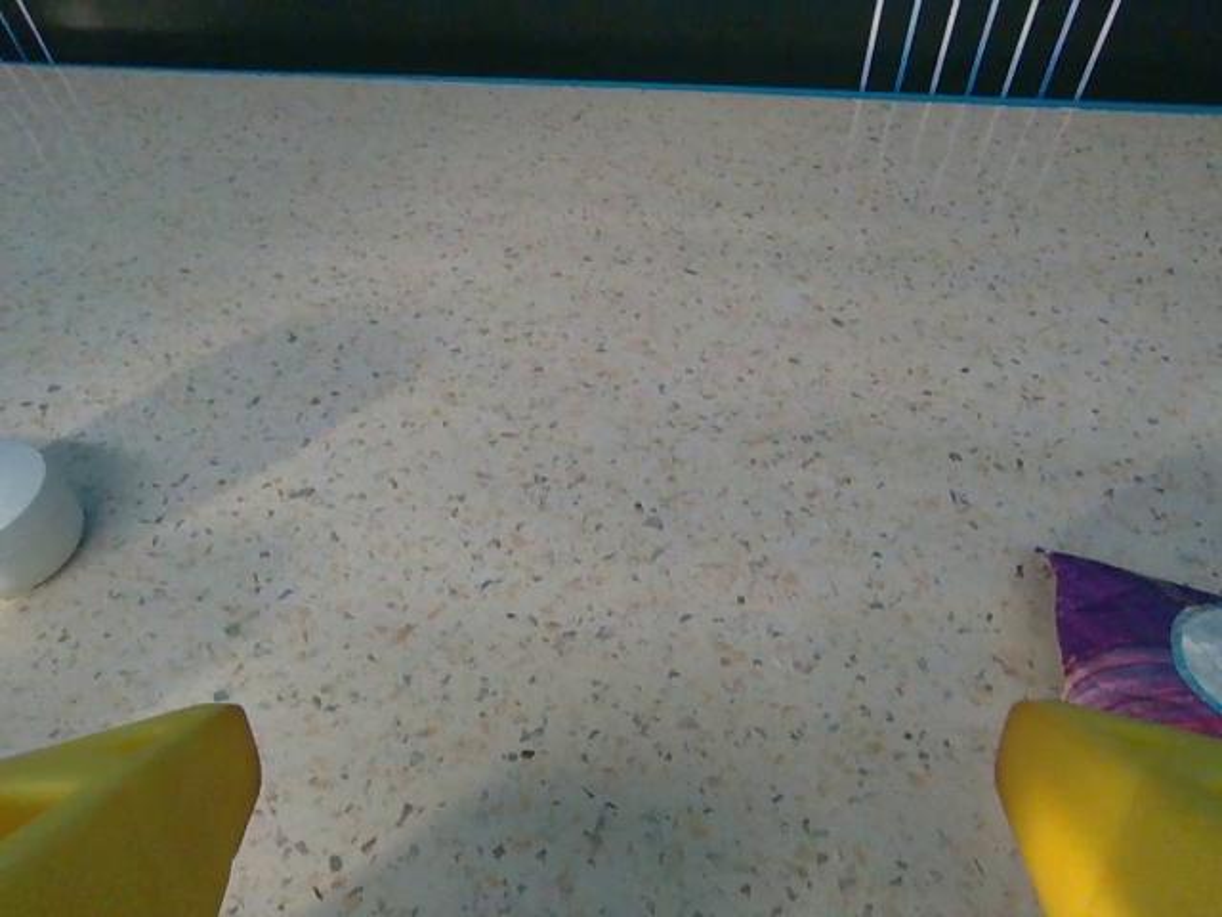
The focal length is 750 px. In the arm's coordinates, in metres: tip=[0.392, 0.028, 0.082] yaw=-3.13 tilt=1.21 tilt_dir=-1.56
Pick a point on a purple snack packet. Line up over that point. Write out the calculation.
Purple snack packet: pixel (1117, 616)
Spot straight below the gripper: (628, 893)
Gap right in the picture ~ 0.102 m
Gap up in the picture ~ 0.043 m
Picture right, in the arm's axes = (cos(yaw), sin(yaw)) = (cos(-3.13), sin(-3.13)) = (-1.000, -0.012)
Picture up, in the arm's axes = (-sin(yaw), cos(yaw)) = (0.012, -1.000)
Move = gap right * picture right + gap up * picture up = 0.102 * (-1.000, -0.012) + 0.043 * (0.012, -1.000) = (-0.101, -0.044) m
New position = tip + move = (0.392, 0.028) + (-0.101, -0.044) = (0.291, -0.016) m
Length of the move = sqrt((-0.101)**2 + (-0.044)**2) = 0.110 m
Lined up to begin with (within 0.02 m)? 0.110 >= 0.02, so no
